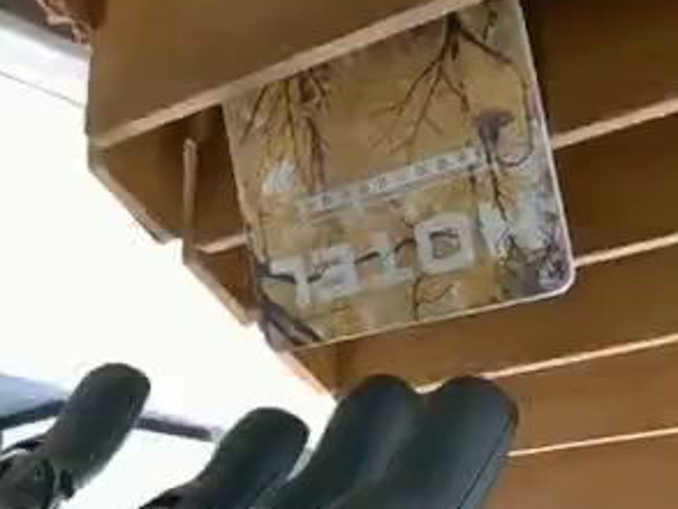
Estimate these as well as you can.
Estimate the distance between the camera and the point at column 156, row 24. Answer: 5.9 inches.
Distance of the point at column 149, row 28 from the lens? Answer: 5.9 inches.
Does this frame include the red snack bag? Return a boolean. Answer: False
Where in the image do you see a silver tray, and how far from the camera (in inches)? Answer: Not in frame.
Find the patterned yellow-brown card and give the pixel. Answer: column 406, row 176
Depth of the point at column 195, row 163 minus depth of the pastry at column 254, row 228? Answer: Can't see any pastry.
